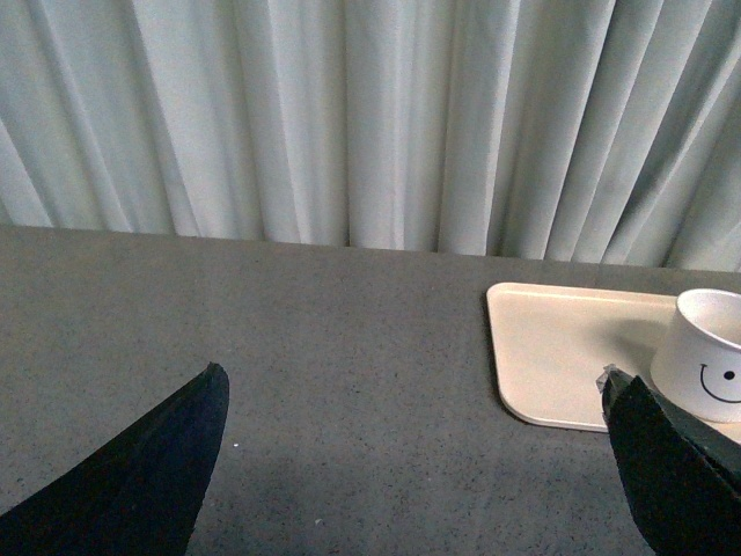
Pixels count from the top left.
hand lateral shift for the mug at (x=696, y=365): right 25.5 centimetres
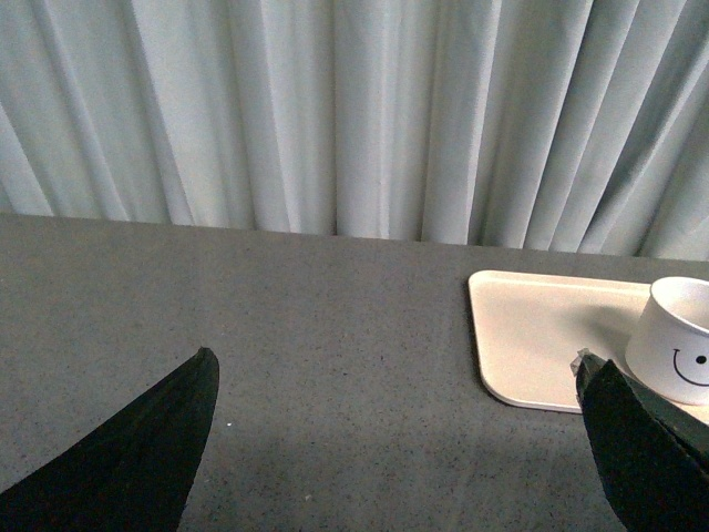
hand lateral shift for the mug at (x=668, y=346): right 25.7 centimetres
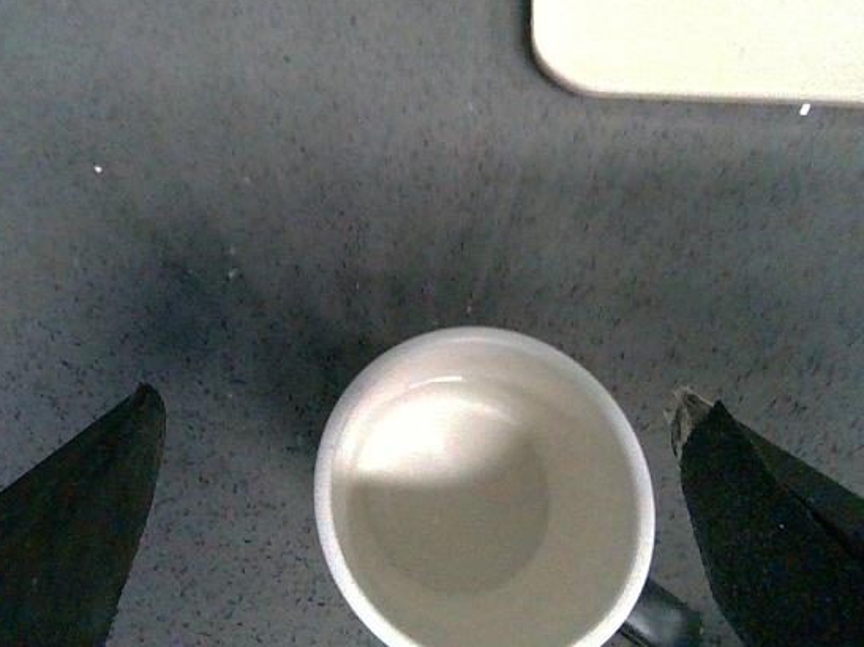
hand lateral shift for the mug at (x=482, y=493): right 4.1 centimetres
